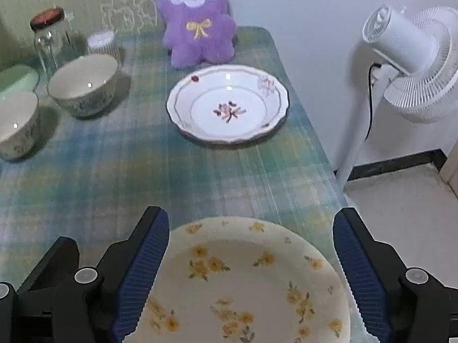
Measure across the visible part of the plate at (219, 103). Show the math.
True span ≈ 17.4 cm
Opposite edges: (166, 104), (288, 104)
Span in pixels = 288 − 166 = 122 px
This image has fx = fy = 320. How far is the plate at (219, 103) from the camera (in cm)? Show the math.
Distance from the camera = focal length × true span ÷ span in pixels = 320 × 17.4 ÷ 122 = 45.6 cm
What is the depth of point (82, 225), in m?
0.335
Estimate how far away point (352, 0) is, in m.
0.697
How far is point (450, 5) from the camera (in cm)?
73.9
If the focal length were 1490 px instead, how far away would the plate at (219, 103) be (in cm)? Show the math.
Distance from the camera = focal length × true span ÷ span in pixels = 1490 × 17.4 ÷ 122 = 212.5 cm
